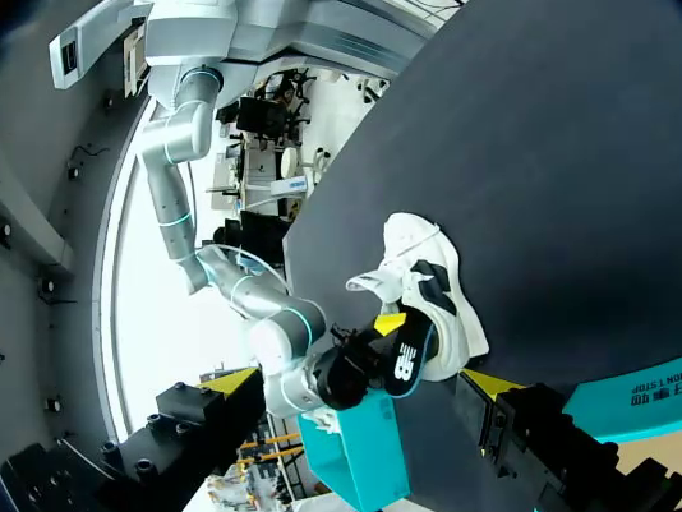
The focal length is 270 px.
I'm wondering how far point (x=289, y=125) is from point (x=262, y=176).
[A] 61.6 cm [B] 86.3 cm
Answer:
B
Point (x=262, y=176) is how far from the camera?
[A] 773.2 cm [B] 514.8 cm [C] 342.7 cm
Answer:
C
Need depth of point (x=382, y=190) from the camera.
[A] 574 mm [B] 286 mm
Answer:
A
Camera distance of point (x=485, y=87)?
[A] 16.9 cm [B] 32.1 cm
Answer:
B
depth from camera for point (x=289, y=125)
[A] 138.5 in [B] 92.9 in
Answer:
A
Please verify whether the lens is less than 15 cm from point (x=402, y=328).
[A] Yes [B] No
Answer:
B
